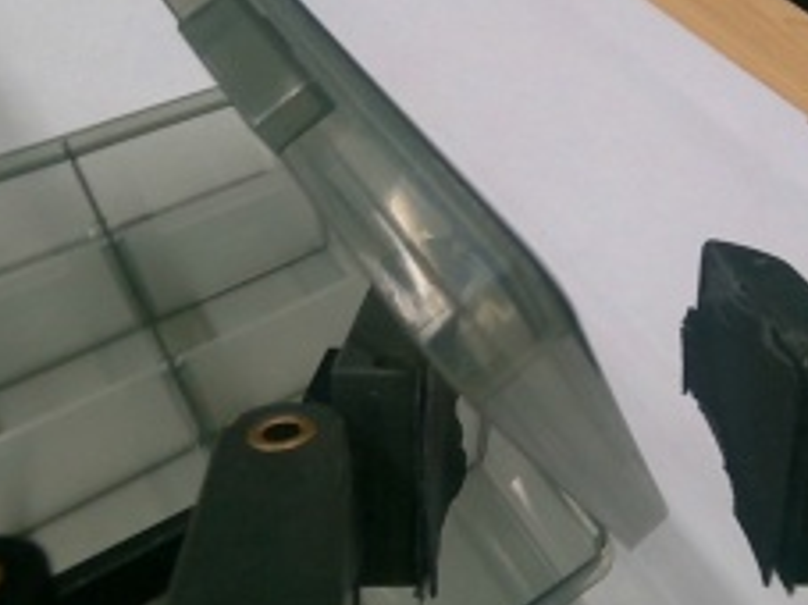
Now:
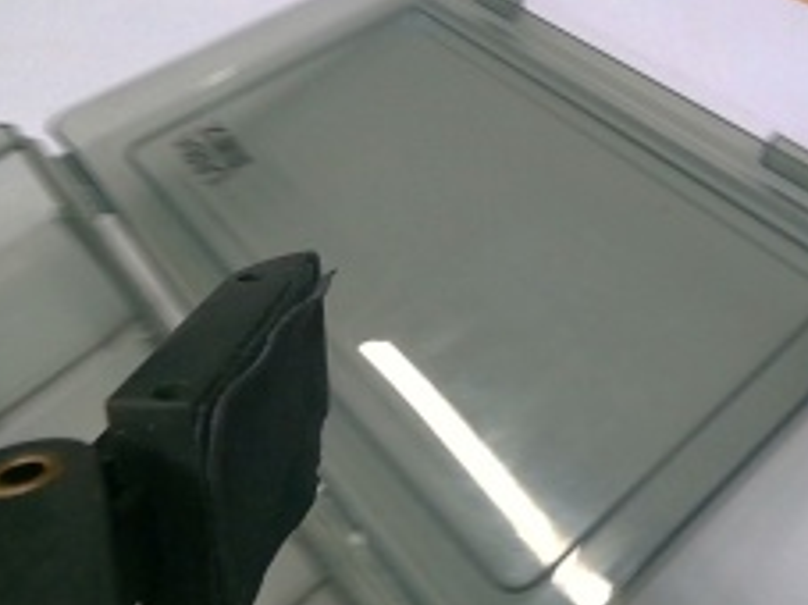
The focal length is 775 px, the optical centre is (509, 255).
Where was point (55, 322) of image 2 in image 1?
[271, 238]
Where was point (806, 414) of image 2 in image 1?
out of view
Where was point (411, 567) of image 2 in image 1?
[533, 471]
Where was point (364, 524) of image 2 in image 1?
[499, 436]
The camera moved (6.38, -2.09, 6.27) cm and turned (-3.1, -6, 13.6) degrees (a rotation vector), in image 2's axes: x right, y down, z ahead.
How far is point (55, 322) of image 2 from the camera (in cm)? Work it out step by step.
In image 1: (271, 238)
Lens distortion: small
With the camera's turn undone = (271, 238) rotated by (3.1, 6, -13.6) degrees = (354, 243)
Disparity in x = 354 − 55 = 299 px
Pixels from centre = 354 − 509 = -155 px
Depth = (focal length × move right − pixels from centre × move ahead) ÷ disparity = (775 × 6.38 − (-155) × 6.27) ÷ 299 = (4944.5 − (-971.85)) ÷ 299 = 5916.35 ÷ 299 = 19.8 cm
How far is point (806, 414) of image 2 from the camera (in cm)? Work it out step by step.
In image 1: out of view, so can't triangulate
Estimated depth ≈ 17.0 cm
